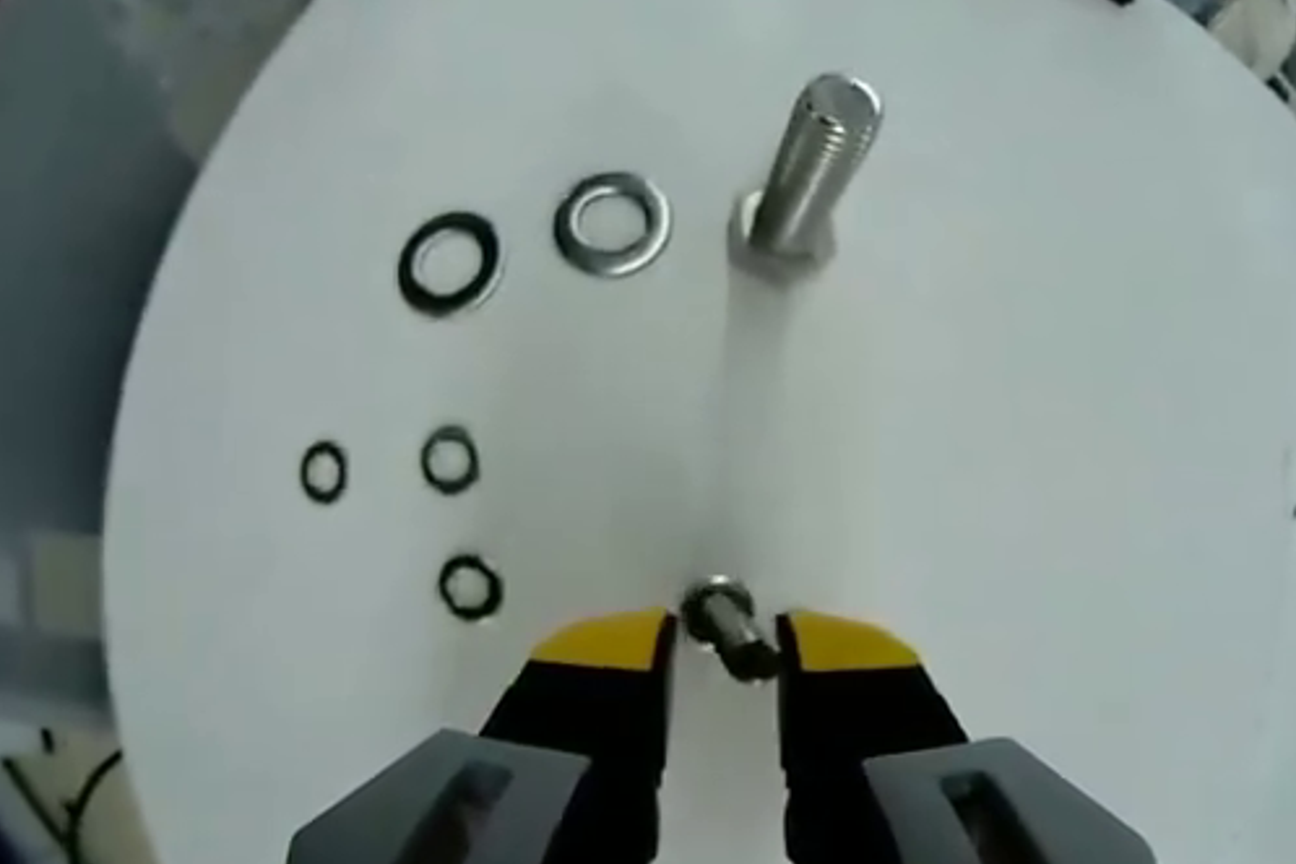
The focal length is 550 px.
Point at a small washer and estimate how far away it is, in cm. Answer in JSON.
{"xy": [579, 251], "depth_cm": 15.8}
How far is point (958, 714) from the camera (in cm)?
13.4
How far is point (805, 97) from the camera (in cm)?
10.5
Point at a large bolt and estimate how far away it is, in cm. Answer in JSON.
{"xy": [782, 243], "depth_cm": 15.0}
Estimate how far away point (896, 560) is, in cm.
14.5
